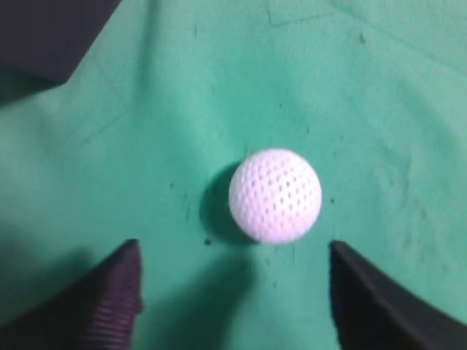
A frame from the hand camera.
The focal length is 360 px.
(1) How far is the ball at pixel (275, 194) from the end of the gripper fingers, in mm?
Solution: About 31 mm from the ball at pixel (275, 194).
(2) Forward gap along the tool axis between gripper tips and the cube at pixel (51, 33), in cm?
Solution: I'd say 5.4 cm.
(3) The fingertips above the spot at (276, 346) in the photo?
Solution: Yes.
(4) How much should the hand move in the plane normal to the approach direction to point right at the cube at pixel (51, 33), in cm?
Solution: It's 7.0 cm to the left and 6.0 cm up in the gripper's frame.
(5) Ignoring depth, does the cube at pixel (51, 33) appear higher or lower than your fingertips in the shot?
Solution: The cube at pixel (51, 33) is higher in the shot.
